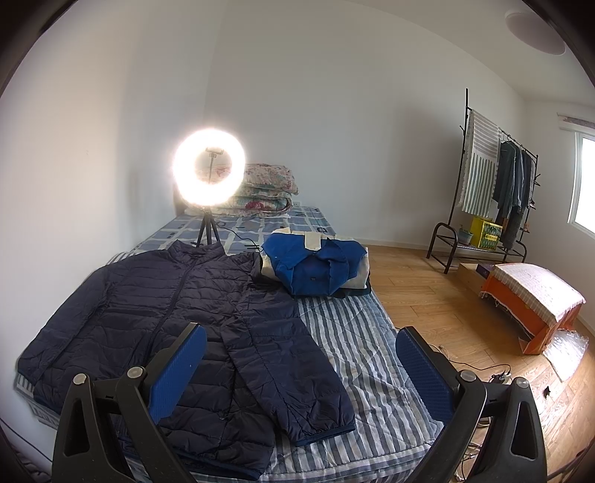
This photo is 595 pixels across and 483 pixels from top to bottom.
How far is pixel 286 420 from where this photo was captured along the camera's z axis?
10.80 inches

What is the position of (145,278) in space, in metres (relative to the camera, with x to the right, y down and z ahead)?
(-0.448, 0.057, 0.583)

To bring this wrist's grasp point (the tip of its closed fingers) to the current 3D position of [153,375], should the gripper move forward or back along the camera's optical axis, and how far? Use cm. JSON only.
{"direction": "back", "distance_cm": 6.4}

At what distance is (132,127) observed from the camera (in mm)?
680

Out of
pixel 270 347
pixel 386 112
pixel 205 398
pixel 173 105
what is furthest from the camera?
pixel 386 112

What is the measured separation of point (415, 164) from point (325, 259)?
71.65 inches

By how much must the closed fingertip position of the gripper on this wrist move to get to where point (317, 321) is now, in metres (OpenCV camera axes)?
(0.056, 0.116, 0.424)

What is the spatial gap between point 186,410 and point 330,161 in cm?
187.7

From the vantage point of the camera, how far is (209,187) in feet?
2.446

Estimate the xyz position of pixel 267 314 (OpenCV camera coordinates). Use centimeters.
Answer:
(-6.1, 12.3, 50.1)

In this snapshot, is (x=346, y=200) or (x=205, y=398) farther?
(x=346, y=200)

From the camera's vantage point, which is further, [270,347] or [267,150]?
[267,150]

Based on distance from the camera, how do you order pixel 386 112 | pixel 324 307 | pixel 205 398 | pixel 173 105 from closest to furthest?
1. pixel 205 398
2. pixel 324 307
3. pixel 173 105
4. pixel 386 112

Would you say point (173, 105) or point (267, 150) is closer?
point (173, 105)

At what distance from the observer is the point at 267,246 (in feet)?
2.152

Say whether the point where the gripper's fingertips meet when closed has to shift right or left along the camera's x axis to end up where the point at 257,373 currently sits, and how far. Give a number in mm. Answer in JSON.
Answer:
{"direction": "left", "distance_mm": 66}

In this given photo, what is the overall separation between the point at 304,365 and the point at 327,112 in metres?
1.863

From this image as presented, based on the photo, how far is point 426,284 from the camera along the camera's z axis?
4.860 feet

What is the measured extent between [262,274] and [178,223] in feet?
2.672

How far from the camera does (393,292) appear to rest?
1.323 m

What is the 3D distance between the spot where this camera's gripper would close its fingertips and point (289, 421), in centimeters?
24.9

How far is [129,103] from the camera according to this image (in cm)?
58.8

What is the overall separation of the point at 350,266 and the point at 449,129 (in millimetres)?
2215

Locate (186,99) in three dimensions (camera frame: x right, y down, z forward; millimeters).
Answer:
(-739, -1099, 1141)

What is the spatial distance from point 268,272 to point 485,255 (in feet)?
8.471

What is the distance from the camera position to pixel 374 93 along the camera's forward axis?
4.977 ft

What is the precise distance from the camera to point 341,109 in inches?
62.16
